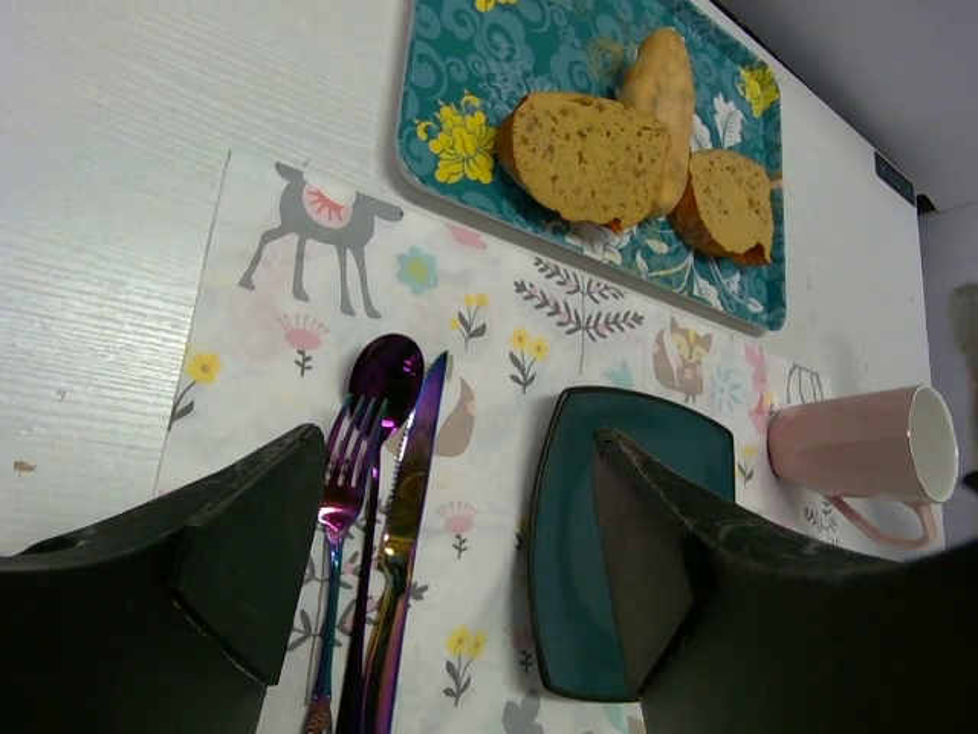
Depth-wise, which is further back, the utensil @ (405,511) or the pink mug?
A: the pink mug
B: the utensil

A

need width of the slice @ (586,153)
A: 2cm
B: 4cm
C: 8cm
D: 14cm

C

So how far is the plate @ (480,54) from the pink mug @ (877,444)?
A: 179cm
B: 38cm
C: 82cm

B

